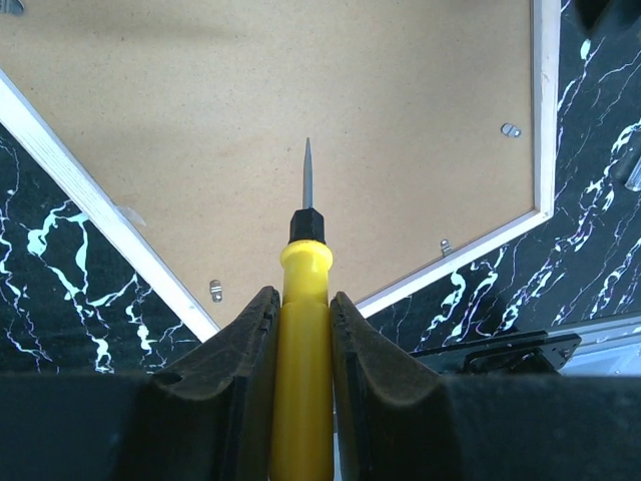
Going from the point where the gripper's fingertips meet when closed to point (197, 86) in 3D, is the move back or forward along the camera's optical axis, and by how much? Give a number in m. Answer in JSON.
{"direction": "forward", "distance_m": 0.101}

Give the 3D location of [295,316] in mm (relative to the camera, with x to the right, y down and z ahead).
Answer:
(-7, 20, 114)

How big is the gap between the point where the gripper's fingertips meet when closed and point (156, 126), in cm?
16.5

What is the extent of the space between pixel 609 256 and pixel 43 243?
23.35 inches

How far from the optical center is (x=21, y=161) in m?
0.248

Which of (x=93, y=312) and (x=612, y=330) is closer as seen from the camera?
(x=93, y=312)

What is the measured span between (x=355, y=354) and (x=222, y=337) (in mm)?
30

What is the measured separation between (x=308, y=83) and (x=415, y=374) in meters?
0.233

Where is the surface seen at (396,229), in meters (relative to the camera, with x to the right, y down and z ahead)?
(0.063, -0.009, 0.367)

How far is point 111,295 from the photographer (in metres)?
0.321

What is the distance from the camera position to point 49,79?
0.735 feet

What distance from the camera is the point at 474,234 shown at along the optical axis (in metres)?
0.406

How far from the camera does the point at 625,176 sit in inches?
17.76

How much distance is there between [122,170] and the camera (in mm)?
263

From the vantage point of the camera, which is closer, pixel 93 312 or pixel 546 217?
pixel 93 312

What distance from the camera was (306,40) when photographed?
256 mm

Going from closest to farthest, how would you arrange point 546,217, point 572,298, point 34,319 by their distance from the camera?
point 34,319, point 546,217, point 572,298

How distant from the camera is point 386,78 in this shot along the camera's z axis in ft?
0.941

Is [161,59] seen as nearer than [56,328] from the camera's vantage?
Yes

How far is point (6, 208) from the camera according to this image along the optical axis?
25.9 cm

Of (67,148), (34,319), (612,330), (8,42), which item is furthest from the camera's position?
(612,330)

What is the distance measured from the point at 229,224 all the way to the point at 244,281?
0.181 feet

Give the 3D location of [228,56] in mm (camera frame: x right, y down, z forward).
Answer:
(-52, -105, 247)

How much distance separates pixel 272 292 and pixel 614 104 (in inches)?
15.67

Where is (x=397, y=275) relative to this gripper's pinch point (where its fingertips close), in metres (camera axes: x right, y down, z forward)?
(0.076, 0.013, 0.252)

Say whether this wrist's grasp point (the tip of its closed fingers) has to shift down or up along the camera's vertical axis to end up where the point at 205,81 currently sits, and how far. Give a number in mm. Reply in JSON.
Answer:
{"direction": "up", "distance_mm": 111}

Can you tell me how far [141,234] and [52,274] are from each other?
0.070 meters
